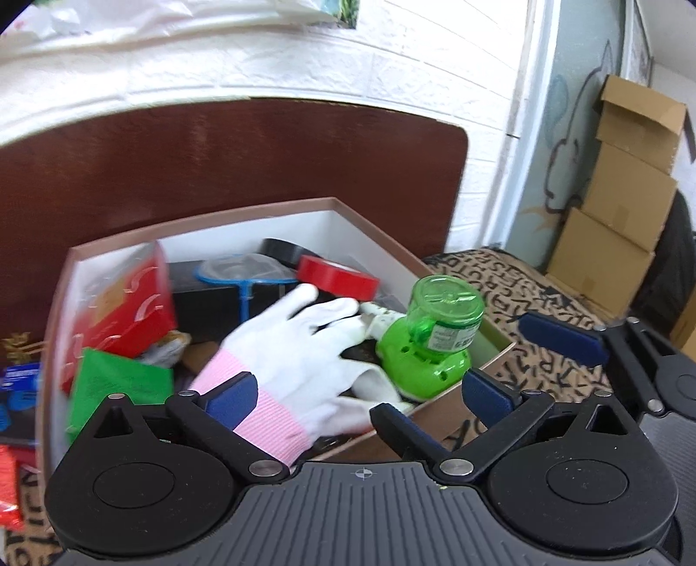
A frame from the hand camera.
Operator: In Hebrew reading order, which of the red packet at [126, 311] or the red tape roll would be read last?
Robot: the red packet
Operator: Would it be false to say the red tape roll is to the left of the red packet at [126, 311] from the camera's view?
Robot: yes
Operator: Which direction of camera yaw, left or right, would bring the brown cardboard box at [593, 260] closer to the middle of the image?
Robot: right
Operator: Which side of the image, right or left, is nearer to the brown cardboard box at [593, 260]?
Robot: right
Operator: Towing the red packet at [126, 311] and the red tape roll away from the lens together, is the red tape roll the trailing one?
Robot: no
